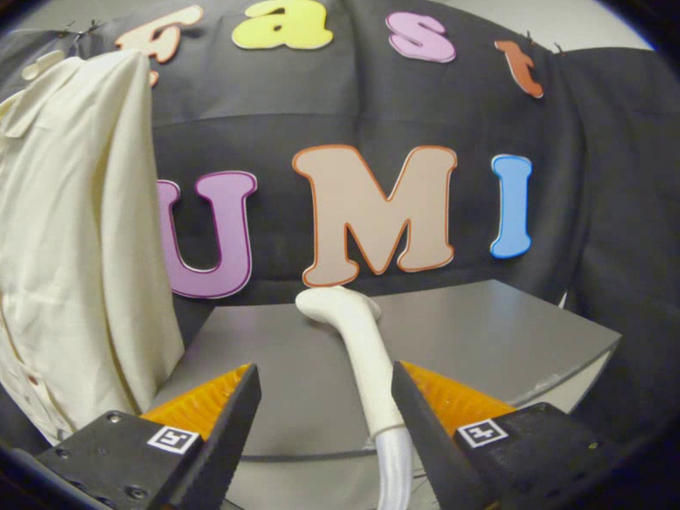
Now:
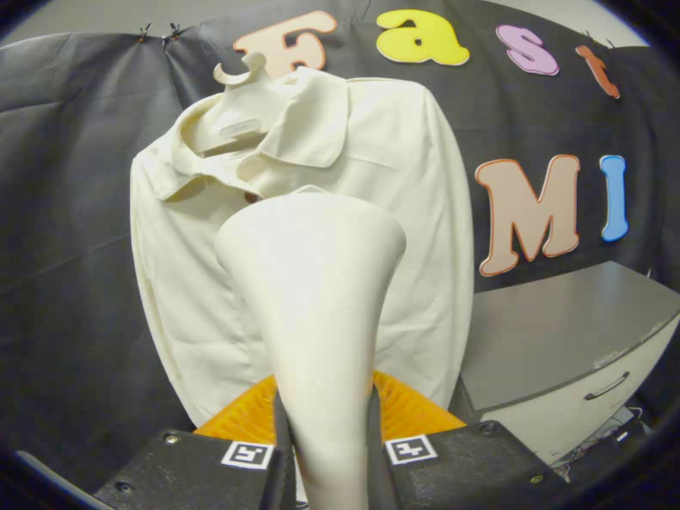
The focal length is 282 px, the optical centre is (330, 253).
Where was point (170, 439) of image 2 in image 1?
on the gripper
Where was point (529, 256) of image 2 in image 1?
[377, 268]
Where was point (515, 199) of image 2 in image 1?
[350, 194]
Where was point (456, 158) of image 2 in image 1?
[134, 108]
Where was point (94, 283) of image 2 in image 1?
out of view
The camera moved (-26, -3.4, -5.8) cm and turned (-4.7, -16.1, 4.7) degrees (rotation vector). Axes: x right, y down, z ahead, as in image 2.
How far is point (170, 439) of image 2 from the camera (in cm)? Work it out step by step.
In image 1: it moves with the camera, so can't triangulate
Depth by eye ≈ 5.8 cm
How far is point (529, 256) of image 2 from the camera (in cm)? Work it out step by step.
In image 1: (377, 268)
Lens distortion: too large to triangulate
Depth by eye ≈ 58.9 cm
